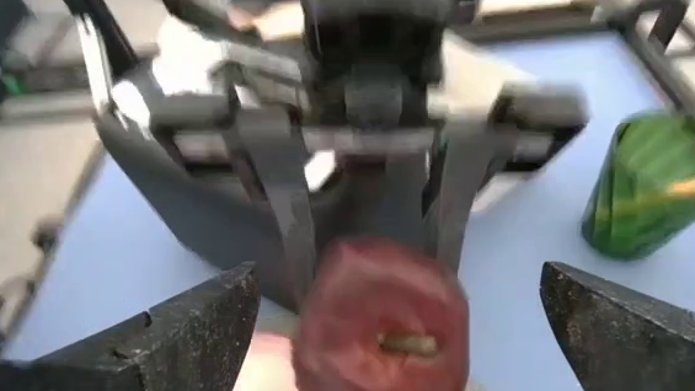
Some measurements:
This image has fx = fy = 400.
With y measured downward from the top of the image, whose center has the lower y number, the green cup or the dark red fruit @ (381,337)? Answer: the green cup
With y measured upward from the image's bottom edge, is the y of the dark red fruit @ (381,337) greater than the y of the green cup? Answer: no
Suppose a robot must pull the green cup, not push it, so it lines up with the image centre. Which side of the green cup should the gripper hold, right or left? Answer: left
On a slide of this picture viewed from its printed side, which way from the dark red fruit @ (381,337) is the green cup, left or right? Answer: right
